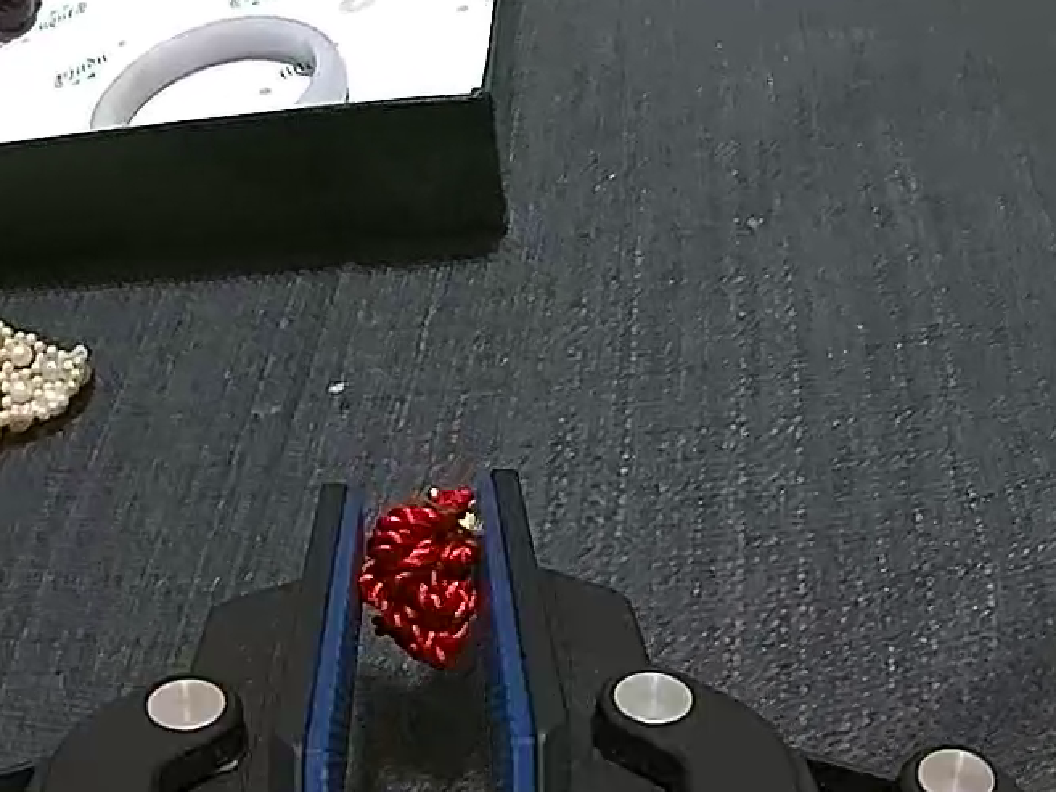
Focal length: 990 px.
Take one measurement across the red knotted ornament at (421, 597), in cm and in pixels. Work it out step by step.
True size ≈ 2.3 cm
Endpoints: (418, 493), (424, 665)
Size in pixels = sqrt((424 - 418)^2 + (665 - 493)^2) = 172 px
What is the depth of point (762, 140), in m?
0.22
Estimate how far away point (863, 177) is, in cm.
20.1
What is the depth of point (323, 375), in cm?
19.0
